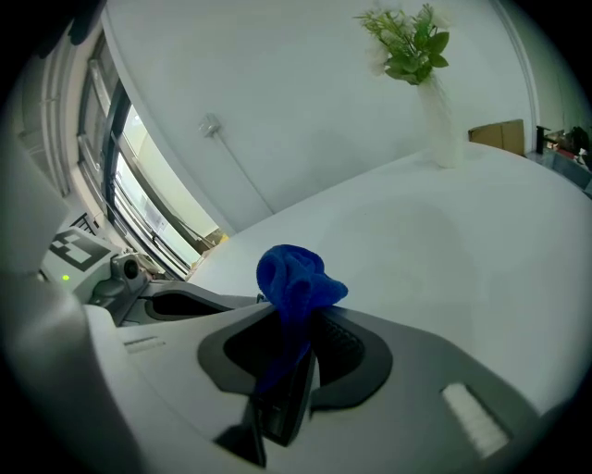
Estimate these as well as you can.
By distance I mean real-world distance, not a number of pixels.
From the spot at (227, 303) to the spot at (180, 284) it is 6 centimeters.
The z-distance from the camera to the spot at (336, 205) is 32 centimeters.
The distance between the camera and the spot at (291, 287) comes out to 9 centimeters.
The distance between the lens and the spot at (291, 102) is 41 centimeters.
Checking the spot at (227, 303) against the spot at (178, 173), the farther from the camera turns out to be the spot at (178, 173).
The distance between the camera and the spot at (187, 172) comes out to 61 centimeters.
